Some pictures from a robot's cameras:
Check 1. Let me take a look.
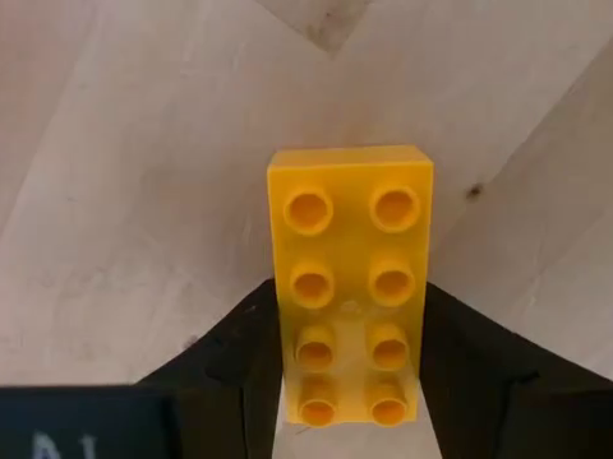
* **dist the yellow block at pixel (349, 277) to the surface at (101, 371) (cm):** 7.4
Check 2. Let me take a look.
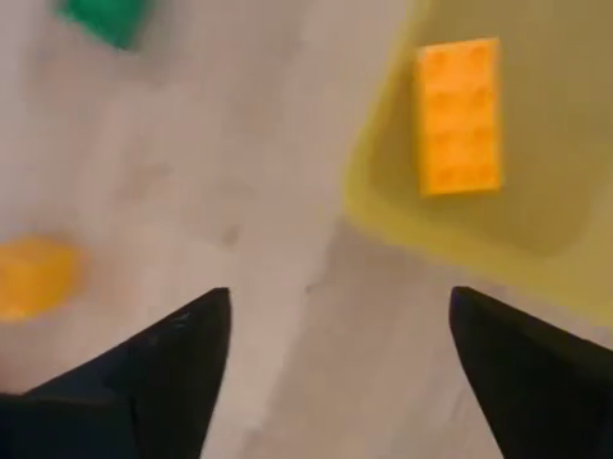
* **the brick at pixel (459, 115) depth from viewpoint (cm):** 17.8
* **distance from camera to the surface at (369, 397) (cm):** 22.8
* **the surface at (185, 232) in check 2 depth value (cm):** 22.8
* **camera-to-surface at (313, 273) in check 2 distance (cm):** 22.1
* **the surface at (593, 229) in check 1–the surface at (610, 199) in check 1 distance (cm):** 0.8
